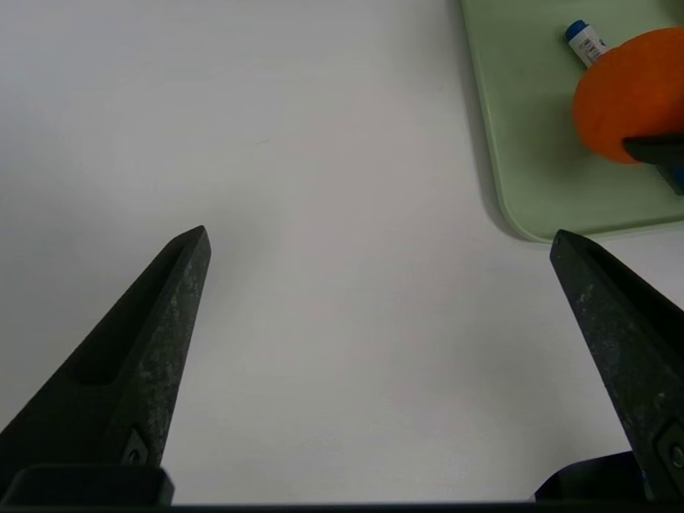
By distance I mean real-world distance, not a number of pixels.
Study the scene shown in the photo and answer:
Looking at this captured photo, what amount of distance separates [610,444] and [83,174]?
379 millimetres

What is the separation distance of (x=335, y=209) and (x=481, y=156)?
0.106 meters

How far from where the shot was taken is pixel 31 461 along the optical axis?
0.207 ft

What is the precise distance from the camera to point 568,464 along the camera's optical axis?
29.1cm

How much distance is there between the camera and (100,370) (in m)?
0.079

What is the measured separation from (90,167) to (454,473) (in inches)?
11.71

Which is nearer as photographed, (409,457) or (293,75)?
(409,457)

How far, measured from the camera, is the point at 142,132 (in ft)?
0.960

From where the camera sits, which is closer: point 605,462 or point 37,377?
point 37,377

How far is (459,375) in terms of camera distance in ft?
0.957

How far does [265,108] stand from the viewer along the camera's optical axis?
0.301 meters

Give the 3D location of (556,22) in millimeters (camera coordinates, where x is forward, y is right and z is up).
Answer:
(326, 154, 167)

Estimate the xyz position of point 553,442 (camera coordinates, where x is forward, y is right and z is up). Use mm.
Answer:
(292, 136, -119)

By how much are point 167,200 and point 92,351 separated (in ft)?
0.735

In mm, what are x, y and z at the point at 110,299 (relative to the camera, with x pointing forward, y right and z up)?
(279, -141, -26)

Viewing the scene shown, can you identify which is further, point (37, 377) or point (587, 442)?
point (587, 442)

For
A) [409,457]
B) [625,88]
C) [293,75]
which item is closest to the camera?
[625,88]

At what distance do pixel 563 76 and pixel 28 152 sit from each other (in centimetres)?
35.8

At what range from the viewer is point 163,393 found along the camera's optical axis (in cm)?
9.1

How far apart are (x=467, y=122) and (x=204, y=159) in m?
0.177

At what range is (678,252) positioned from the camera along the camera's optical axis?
315 millimetres

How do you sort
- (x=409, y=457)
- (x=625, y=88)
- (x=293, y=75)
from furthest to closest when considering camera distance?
(x=293, y=75) > (x=409, y=457) > (x=625, y=88)

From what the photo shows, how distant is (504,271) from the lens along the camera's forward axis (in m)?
0.302
